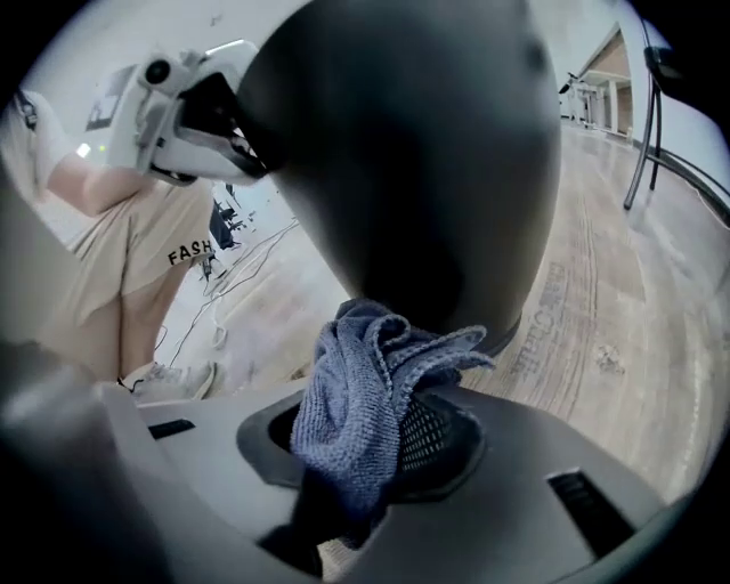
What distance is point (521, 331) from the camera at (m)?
about 0.157 meters
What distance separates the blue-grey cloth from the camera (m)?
about 0.061 meters
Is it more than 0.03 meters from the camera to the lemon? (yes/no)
not visible
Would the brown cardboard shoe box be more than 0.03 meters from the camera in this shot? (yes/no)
can't see any brown cardboard shoe box
